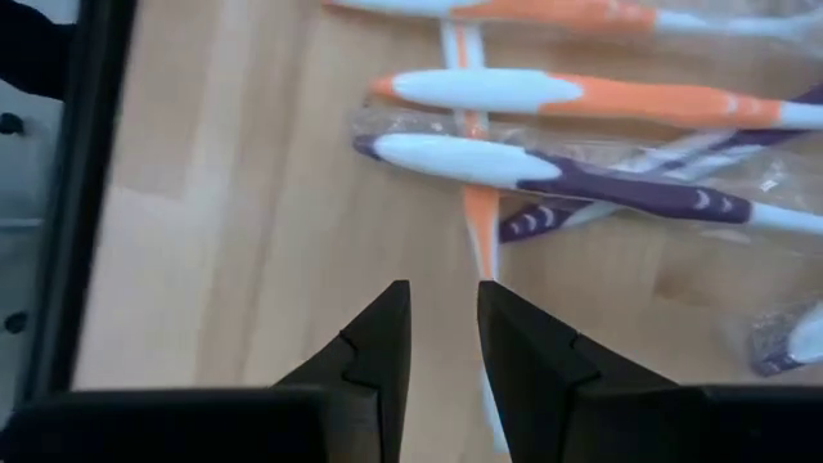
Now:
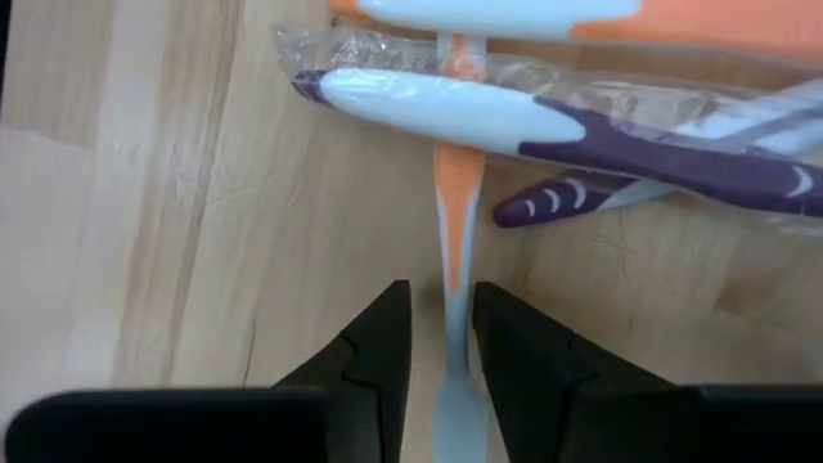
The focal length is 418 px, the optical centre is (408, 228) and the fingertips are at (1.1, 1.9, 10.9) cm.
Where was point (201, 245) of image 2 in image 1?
[267, 265]
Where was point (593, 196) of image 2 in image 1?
[558, 216]
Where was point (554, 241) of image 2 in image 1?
[534, 249]
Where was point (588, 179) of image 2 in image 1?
[554, 205]
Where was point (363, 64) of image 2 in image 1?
[406, 131]
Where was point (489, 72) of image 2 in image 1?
[491, 135]
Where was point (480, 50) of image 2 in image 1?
[484, 121]
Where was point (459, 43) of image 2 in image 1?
[470, 116]
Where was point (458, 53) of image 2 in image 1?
[470, 123]
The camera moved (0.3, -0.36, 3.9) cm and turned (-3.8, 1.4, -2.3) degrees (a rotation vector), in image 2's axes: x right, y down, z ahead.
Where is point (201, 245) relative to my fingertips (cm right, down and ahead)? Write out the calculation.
Same point in image 1: (267, 265)
Lens distortion: small
With the camera's turn undone = (267, 265) rotated by (3.8, -1.4, 2.3) degrees = (255, 231)
Parallax in x = 255 − 201 = 54 px
Pixels from centre = 255 − 408 = -153 px
Depth = (focal length × move right − pixels from centre × move ahead) / parallax = (418 × 0.3 − (-153) × 3.9) / 54 = (125.4 − (-596.7)) / 54 = 722.1 / 54 = 13.4 cm
Right of the camera = (x − centre x) × depth / focal length = (201 − 408) × 13.4 / 418 = -6.6 cm
Down from the camera = (y − centre y) × depth / focal length = (245 − 228) × 13.4 / 418 = 0.5 cm
From the fingertips = (right, down, depth) − fingertips = (-6.6, 0.5, 13.4) − (1.1, 1.9, 10.9) = (-7.7, -1.4, 2.5) cm
Between the fingers? no
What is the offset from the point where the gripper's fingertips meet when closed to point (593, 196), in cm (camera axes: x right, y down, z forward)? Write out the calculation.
Same point in image 1: (558, 216)
Lens distortion: small
With the camera's turn undone = (558, 216) rotated by (3.8, -1.4, 2.3) degrees = (548, 194)
Parallax in x = 548 − 593 = -45 px
Pixels from centre = 548 − 408 = 140 px
Depth = (focal length × move right − pixels from centre × move ahead) / parallax = (418 × 0.3 − 140 × 3.9) / (-45) = (125.4 − 546) / (-45) = -420.6 / (-45) = 9.3 cm
Right of the camera = (x − centre x) × depth / focal length = (593 − 408) × 9.3 / 418 = 4.1 cm
Down from the camera = (y − centre y) × depth / focal length = (196 − 228) × 9.3 / 418 = -0.7 cm
From the fingertips = (right, down, depth) − fingertips = (4.1, -0.7, 9.3) − (1.1, 1.9, 10.9) = (3.0, -2.6, -1.6) cm
Between the fingers? no
